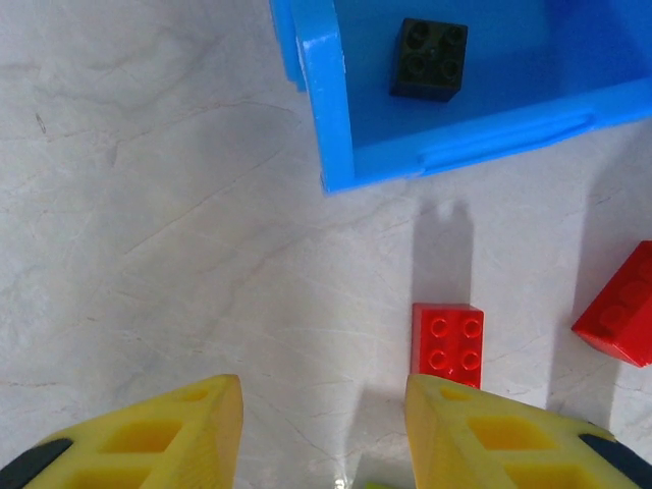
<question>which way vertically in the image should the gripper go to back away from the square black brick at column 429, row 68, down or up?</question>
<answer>down</answer>
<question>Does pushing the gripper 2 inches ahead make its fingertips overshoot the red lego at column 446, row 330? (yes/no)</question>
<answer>no</answer>
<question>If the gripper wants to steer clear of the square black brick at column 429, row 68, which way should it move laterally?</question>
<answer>left</answer>
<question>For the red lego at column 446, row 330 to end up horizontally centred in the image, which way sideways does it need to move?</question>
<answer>left</answer>
